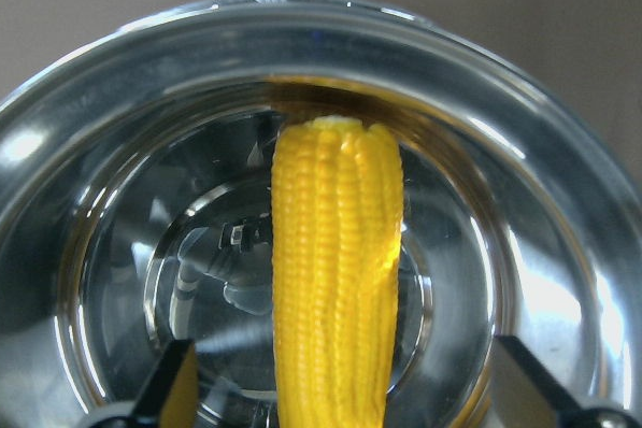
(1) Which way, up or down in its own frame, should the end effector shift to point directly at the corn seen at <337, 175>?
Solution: Shift up.
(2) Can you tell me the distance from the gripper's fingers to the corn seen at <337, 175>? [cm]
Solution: Looks like 5.9 cm.
